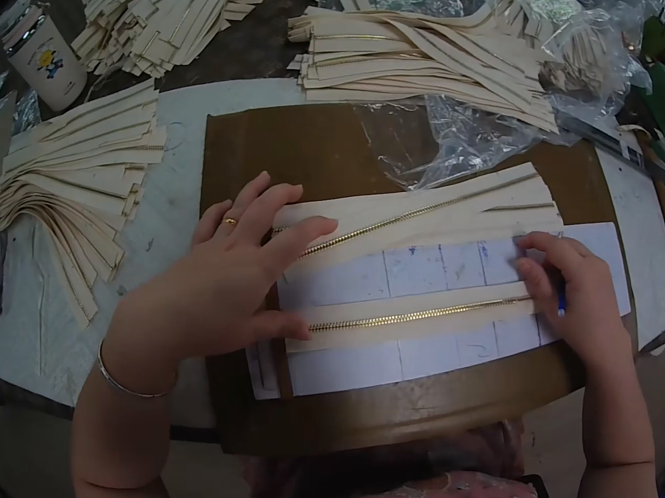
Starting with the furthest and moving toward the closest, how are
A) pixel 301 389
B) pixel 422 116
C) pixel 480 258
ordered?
pixel 422 116 > pixel 480 258 > pixel 301 389

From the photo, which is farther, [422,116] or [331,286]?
[422,116]

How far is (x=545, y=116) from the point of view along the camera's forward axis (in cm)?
28.9

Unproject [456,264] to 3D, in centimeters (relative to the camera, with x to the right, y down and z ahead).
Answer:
(10.5, 1.3, 25.6)

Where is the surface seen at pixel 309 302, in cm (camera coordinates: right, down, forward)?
(-1.8, 4.1, 24.5)

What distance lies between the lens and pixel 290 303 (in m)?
0.24

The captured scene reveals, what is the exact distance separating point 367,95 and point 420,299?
208 millimetres

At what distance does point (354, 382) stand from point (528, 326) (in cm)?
16.5

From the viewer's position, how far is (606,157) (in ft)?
1.01

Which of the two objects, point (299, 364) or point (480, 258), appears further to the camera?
point (480, 258)

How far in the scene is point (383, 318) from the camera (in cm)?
24.5

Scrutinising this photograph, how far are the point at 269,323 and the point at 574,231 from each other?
0.31 metres

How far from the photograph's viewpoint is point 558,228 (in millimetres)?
267

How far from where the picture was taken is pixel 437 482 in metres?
0.22

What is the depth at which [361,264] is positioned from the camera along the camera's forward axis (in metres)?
0.25

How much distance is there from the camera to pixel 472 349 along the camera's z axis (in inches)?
9.47

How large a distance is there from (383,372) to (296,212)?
14.5 cm

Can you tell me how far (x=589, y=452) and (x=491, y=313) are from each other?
0.778 feet

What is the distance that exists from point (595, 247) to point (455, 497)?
0.961ft

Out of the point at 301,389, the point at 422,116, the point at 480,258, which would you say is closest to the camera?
the point at 301,389

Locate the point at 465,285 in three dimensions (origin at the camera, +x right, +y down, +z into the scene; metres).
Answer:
(0.111, 0.031, 0.252)

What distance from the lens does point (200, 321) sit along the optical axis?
0.547 feet
